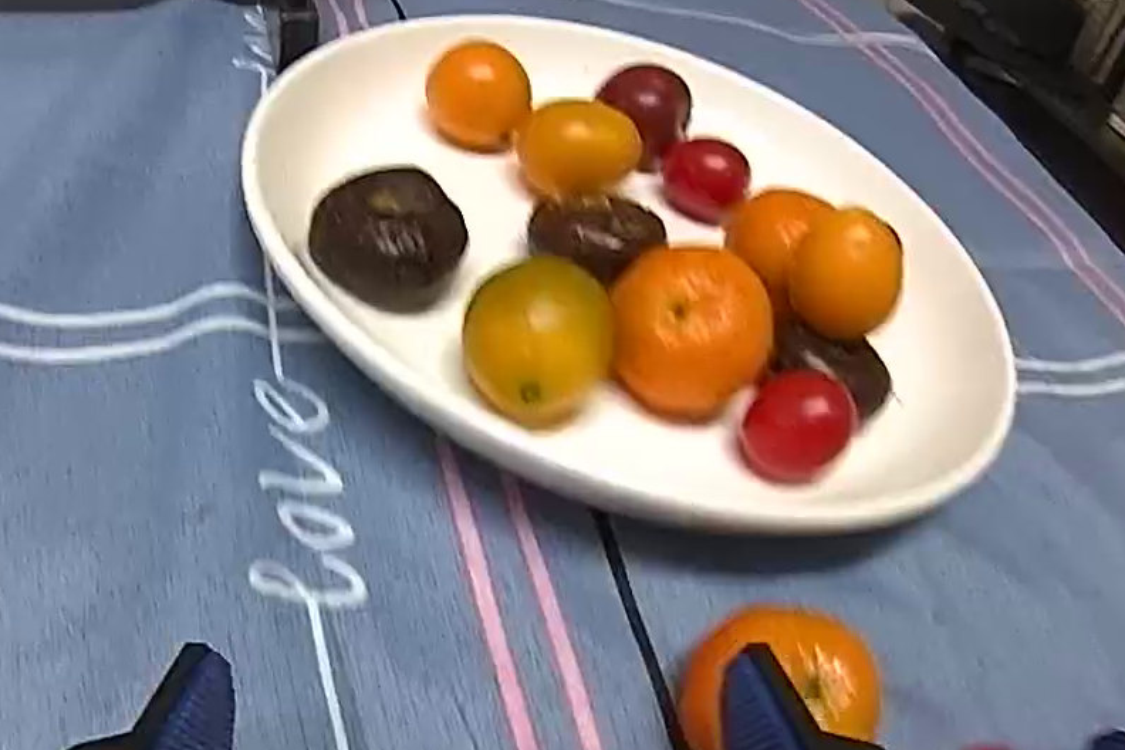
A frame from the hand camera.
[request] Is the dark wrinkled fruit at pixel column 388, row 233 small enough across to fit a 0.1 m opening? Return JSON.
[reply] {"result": true}
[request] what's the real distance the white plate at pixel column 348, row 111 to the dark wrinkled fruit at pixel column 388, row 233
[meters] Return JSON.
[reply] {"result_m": 0.087}
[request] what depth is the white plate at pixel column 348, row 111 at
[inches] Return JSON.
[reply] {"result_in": 11.1}
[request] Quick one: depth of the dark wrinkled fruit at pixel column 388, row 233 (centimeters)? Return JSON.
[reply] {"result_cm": 22.2}
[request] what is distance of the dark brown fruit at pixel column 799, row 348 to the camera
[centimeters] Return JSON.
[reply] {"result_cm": 22.9}
